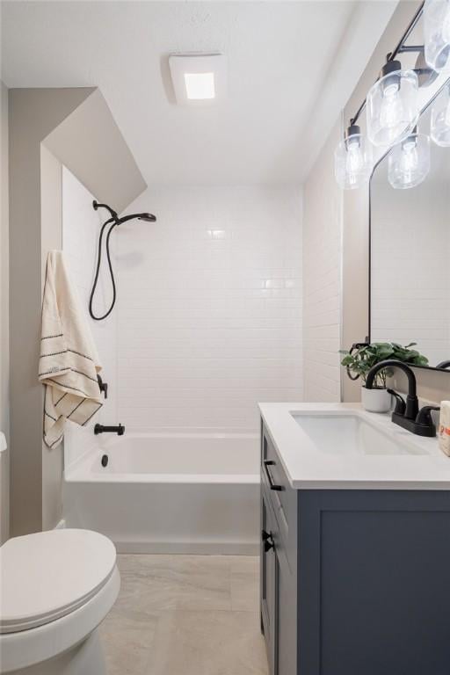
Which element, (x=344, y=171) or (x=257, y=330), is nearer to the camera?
(x=344, y=171)

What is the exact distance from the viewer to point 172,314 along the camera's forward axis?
270 centimetres

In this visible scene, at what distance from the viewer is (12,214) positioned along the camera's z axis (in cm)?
162

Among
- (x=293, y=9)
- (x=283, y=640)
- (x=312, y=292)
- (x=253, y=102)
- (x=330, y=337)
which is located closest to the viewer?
(x=283, y=640)

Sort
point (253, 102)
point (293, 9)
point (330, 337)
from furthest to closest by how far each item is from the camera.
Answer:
point (330, 337), point (253, 102), point (293, 9)

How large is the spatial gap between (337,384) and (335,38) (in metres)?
1.63

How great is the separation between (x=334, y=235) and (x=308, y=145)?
2.21 feet

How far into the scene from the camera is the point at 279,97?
65.6 inches

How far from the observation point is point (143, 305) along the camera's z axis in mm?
2697

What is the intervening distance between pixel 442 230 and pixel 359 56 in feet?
3.33

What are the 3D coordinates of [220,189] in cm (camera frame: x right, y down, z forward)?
(-4, -122, 268)

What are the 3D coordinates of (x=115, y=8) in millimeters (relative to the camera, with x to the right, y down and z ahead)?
(-410, -1233, 1219)

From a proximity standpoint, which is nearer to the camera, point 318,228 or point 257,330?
point 318,228

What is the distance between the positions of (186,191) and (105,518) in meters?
2.41

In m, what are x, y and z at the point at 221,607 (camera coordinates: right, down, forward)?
(-0.02, 1.23, 1.48)

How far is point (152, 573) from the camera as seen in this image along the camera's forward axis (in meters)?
1.69

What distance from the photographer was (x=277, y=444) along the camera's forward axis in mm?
832

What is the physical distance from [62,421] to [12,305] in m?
0.65

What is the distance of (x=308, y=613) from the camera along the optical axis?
1.96 ft

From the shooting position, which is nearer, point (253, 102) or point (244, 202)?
point (253, 102)

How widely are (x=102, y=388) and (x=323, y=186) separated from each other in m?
1.96

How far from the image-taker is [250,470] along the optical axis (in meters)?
2.50

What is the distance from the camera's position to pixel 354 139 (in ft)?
4.18
